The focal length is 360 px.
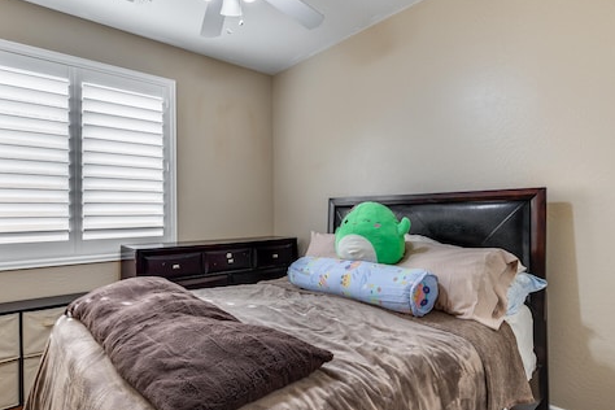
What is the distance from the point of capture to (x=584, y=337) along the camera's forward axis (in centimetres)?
200

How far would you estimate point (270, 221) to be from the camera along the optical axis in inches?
159

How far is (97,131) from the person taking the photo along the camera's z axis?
2.82 m

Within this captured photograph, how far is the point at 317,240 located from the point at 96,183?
179 centimetres

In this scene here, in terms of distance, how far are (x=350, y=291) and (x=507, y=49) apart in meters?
1.74

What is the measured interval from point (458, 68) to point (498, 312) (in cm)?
164

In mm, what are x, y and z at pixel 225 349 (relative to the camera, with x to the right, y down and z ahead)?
(-252, 441, 1065)

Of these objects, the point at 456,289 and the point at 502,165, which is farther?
the point at 502,165

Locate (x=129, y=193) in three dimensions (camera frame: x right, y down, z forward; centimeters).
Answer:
(-150, -9, 298)

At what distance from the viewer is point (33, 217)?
2.47 meters

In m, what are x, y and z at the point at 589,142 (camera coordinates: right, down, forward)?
(1.47, -0.32, 2.02)

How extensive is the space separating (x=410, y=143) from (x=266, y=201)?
175cm

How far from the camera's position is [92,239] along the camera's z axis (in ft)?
9.06

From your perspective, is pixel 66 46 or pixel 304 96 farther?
pixel 304 96

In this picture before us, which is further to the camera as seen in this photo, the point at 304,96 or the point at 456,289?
the point at 304,96

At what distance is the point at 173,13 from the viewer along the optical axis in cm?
278

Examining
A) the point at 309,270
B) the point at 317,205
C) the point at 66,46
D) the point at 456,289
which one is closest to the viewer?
the point at 456,289

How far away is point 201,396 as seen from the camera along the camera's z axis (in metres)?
0.86

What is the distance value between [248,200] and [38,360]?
223 cm

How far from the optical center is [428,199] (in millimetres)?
2520

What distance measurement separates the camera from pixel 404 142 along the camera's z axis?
9.38 ft

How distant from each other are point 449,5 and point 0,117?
311cm

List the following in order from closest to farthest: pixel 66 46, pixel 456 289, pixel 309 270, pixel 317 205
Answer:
pixel 456 289 < pixel 309 270 < pixel 66 46 < pixel 317 205
